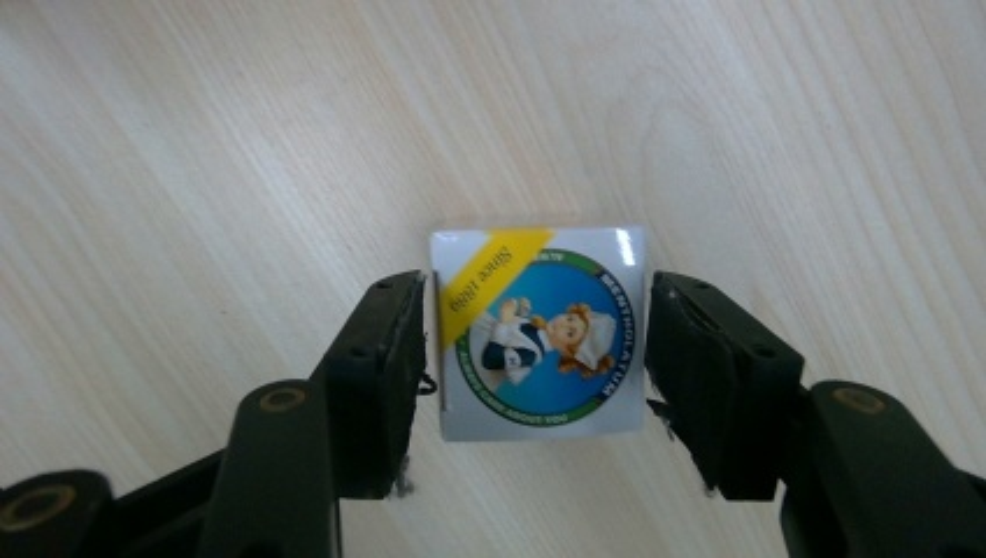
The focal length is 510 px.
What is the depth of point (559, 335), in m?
0.102
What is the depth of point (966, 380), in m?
0.178
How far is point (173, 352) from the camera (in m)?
0.167
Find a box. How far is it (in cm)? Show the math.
Pixel: (538, 298)
Edge pixels: (536, 228), (542, 437)
Apparent span = √((542 − 536)² + (437 − 228)²) = 209 px
True span ≈ 4.4 cm
Depth = focal length × true span / apparent span = 510 × 4.4 / 209 = 10.7 cm
